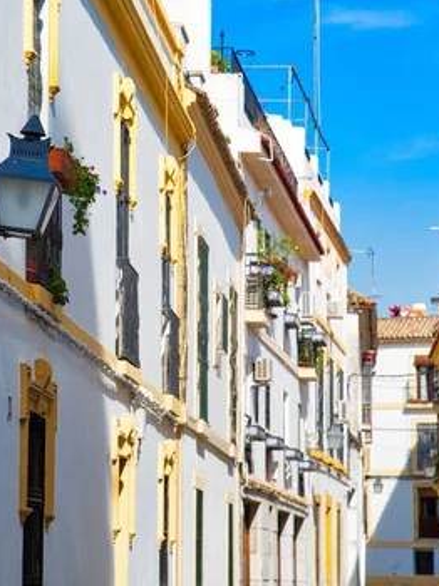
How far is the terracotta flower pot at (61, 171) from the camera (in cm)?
1259.4
